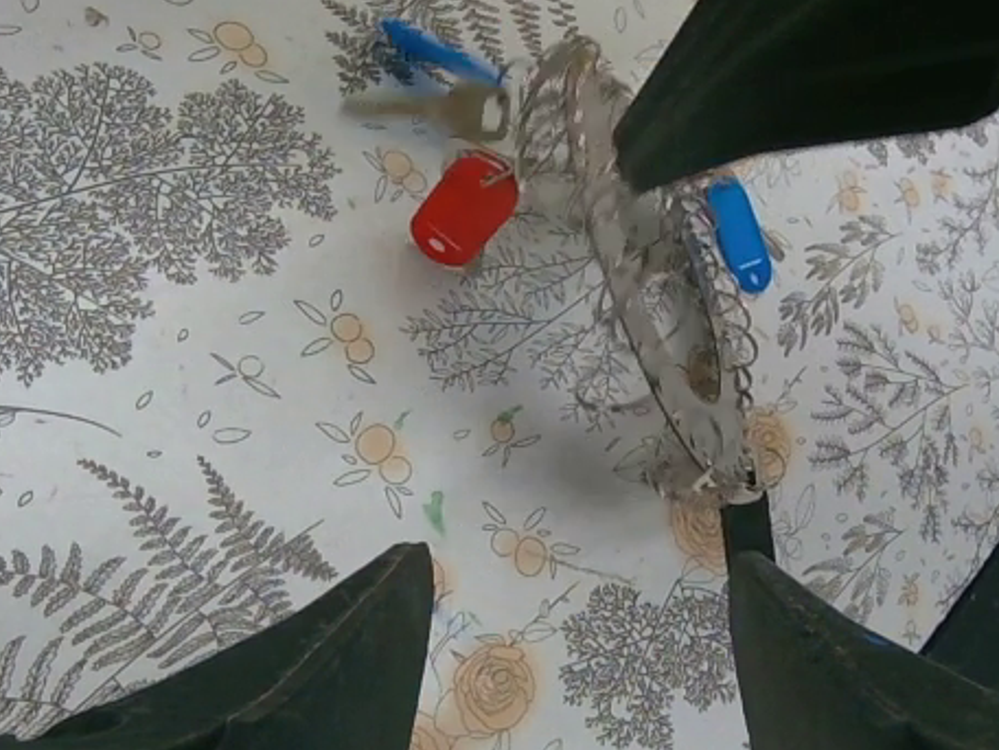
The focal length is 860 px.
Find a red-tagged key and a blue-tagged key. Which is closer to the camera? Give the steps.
Red-tagged key: pixel (467, 205), depth ~ 25.2 cm
Blue-tagged key: pixel (410, 40), depth ~ 28.4 cm
Comparison: 25.2 < 28.4
Closer: red-tagged key
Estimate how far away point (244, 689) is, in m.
0.083
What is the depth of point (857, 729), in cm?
8.0
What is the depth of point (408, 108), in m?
0.288
